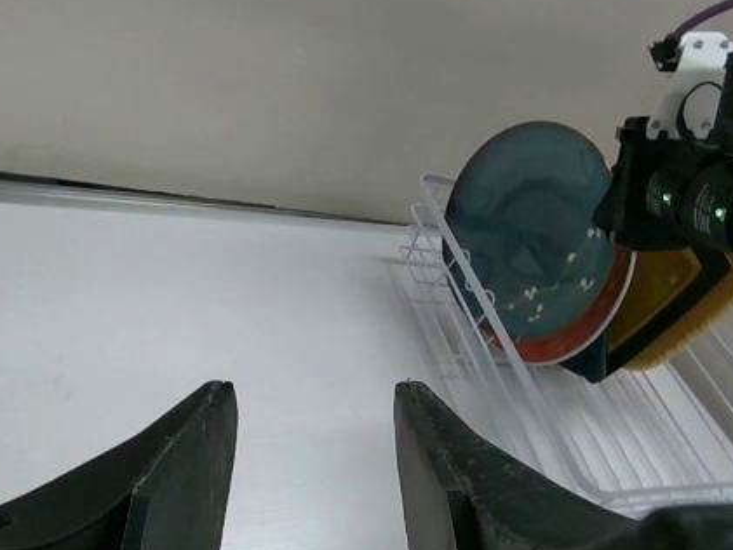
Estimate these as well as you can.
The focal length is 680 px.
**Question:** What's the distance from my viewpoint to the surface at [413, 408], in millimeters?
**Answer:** 121 mm

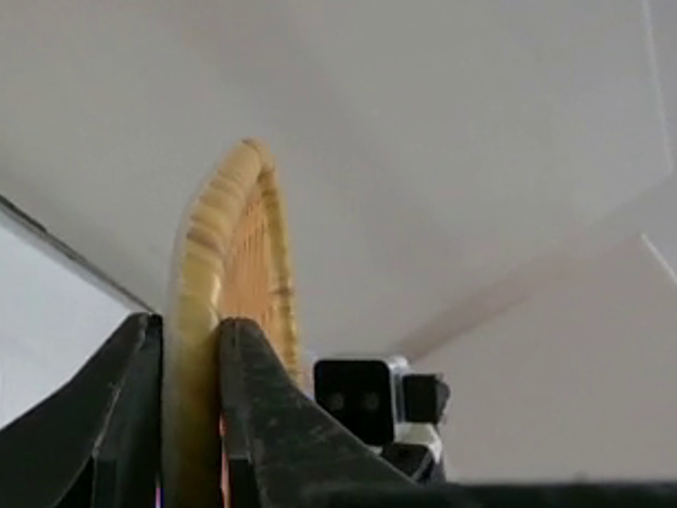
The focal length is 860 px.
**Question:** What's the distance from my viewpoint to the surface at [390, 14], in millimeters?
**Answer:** 693 mm

